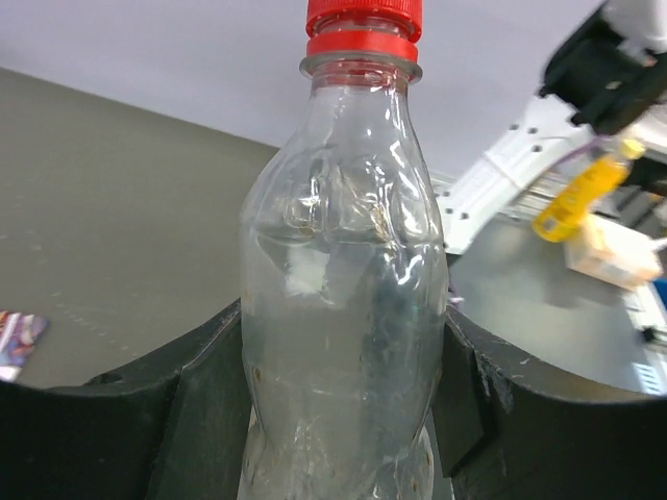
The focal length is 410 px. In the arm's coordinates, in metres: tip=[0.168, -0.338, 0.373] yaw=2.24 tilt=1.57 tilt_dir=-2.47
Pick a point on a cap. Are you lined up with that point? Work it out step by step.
Cap: at (350, 42)
Spot straight below the gripper: (341, 303)
Error right in the image ≈ -0.019 m, after correcting for the viewing angle (in raw pixels, the point is right of the landing spot)
Error up in the image ≈ 0.015 m
Image right, in the arm's axes = (cos(yaw), sin(yaw)) = (cos(2.24), sin(2.24)) = (-0.620, 0.784)
Image up, in the arm's axes = (-sin(yaw), cos(yaw)) = (-0.784, -0.620)
Move = error right × image right + error up × image up = -0.019 × (-0.620, 0.784) + 0.015 × (-0.784, -0.620) = (0.000, -0.024) m
New position = tip + move = (0.168, -0.338) + (0.000, -0.024) = (0.168, -0.362) m
Distance to move = √(0.000² + (-0.024)²) = 0.024 m
Lined up (within 0.02 m)? 0.024 ≥ 0.02, so no
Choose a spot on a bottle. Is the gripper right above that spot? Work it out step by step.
Bottle: at (346, 278)
Spot straight below the gripper: (341, 303)
Error right in the image ≈ -0.012 m
Error up in the image ≈ -0.028 m, after correcting for the viewing angle (in raw pixels, the point is above the landing spot)
Image right, in the arm's axes = (cos(yaw), sin(yaw)) = (cos(2.24), sin(2.24)) = (-0.620, 0.784)
Image up, in the arm's axes = (-sin(yaw), cos(yaw)) = (-0.784, -0.620)
Move = error right × image right + error up × image up = -0.012 × (-0.620, 0.784) + (-0.028) × (-0.784, -0.620) = (0.029, 0.008) m
New position = tip + move = (0.168, -0.338) + (0.029, 0.008) = (0.197, -0.330) m
Distance to move = √(0.029² + 0.008²) = 0.030 m
Lined up (within 0.02 m)? 0.030 ≥ 0.02, so no
